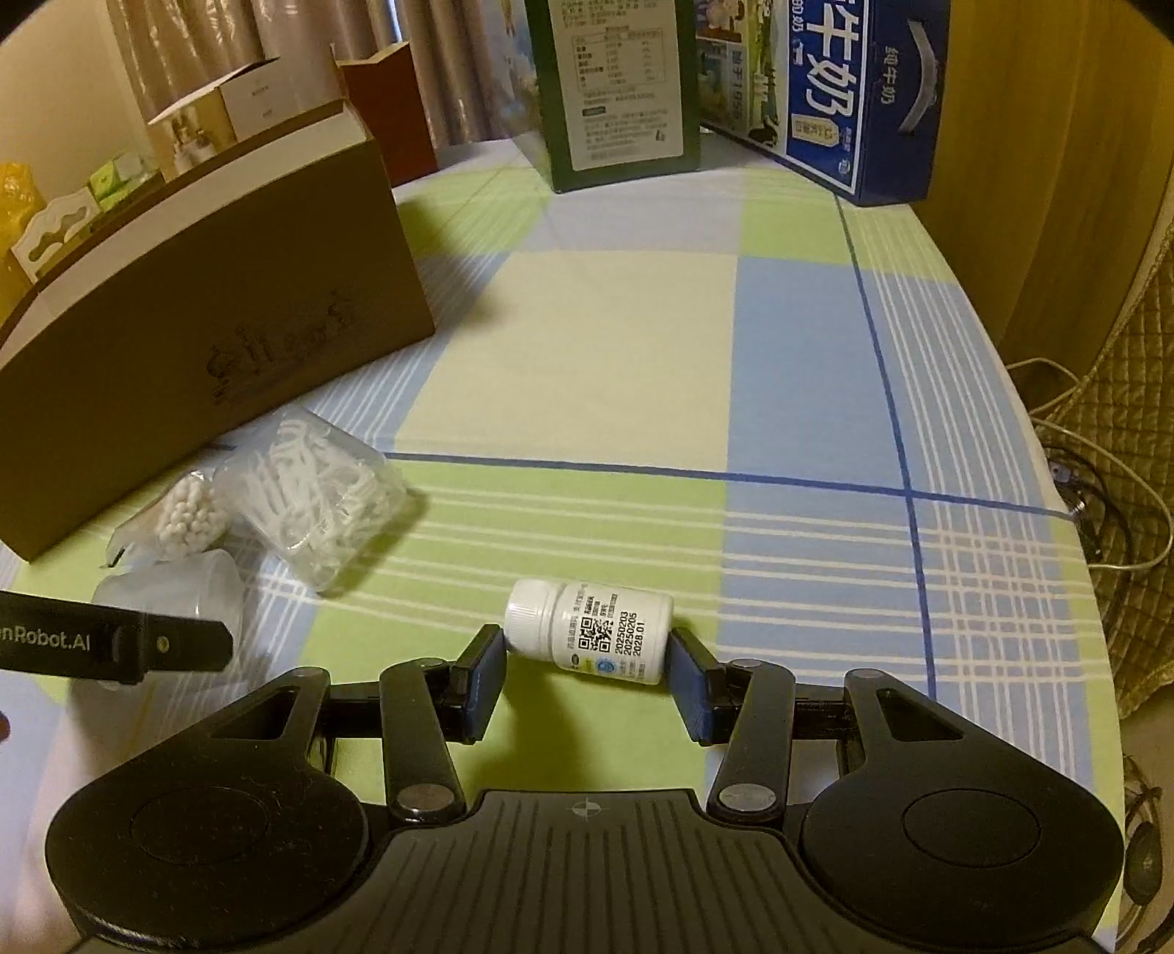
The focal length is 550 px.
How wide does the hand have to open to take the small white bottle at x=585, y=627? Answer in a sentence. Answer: The true width of the small white bottle at x=585, y=627 is 0.023 metres.
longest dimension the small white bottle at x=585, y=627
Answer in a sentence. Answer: Tip to tip, the small white bottle at x=585, y=627 measures about 0.042 metres.
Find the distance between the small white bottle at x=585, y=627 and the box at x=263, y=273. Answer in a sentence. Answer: A string stretched from the small white bottle at x=585, y=627 to the box at x=263, y=273 would measure 0.224 metres.
